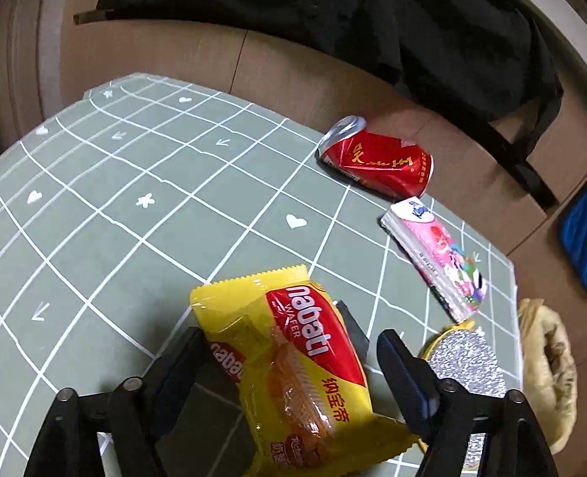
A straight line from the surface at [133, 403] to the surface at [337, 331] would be eight centimetres long.
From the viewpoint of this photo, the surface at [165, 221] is fifteen centimetres away.
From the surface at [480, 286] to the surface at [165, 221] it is twenty-five centimetres.
